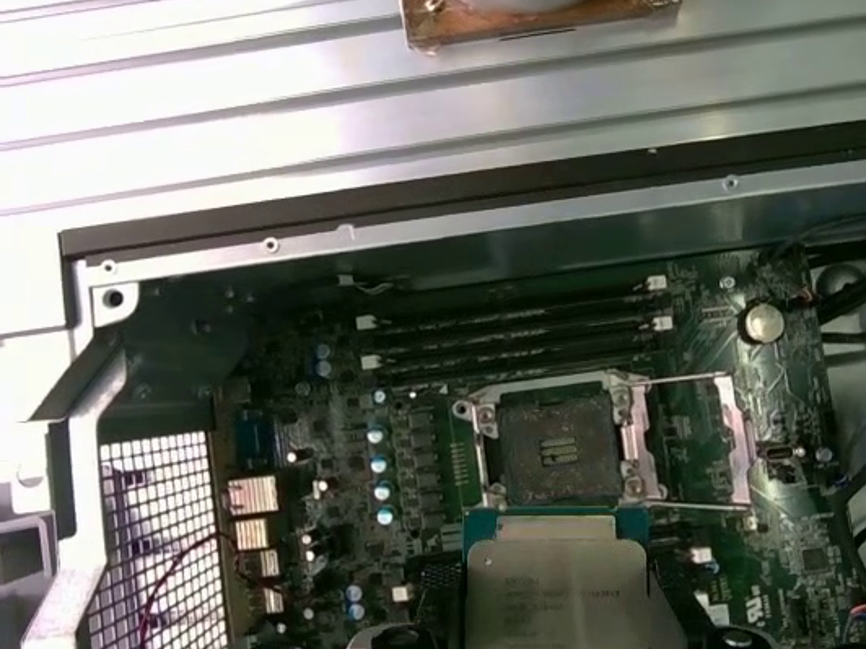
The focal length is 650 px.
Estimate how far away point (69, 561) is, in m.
0.199
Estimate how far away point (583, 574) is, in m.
0.154
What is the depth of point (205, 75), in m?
0.366
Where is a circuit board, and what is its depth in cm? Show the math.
Position in the image: (352, 402)
Opposite edges: (278, 490), (832, 453)
Size in pixels = √((832 − 278)² + (490 − 453)²) = 555 px
True size ≈ 28.1 cm
Distance = focal length × true size ÷ size in pixels = 650 × 28.1 ÷ 555 = 32.9 cm
